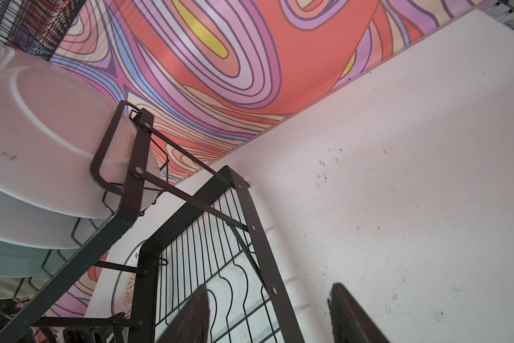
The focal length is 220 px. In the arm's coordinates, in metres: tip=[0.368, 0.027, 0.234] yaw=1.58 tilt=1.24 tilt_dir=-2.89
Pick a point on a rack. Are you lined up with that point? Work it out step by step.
Rack: pixel (190, 255)
Going straight down, the gripper lands at: (382, 336)
Offset right in the image ≈ -0.324 m
Offset up in the image ≈ 0.146 m
Image right, in the arm's axes = (cos(yaw), sin(yaw)) = (cos(1.58), sin(1.58)) = (-0.009, 1.000)
Image up, in the arm's axes = (-sin(yaw), cos(yaw)) = (-1.000, -0.009)
Move = offset right * image right + offset up * image up = -0.324 * (-0.009, 1.000) + 0.146 * (-1.000, -0.009) = (-0.143, -0.325) m
Goal = tip + move = (0.368, 0.027) + (-0.143, -0.325) = (0.225, -0.298) m
Length of the move = sqrt((-0.143)^2 + (-0.325)^2) = 0.355 m
Lined up (within 0.02 m)? 0.355 >= 0.02, so no
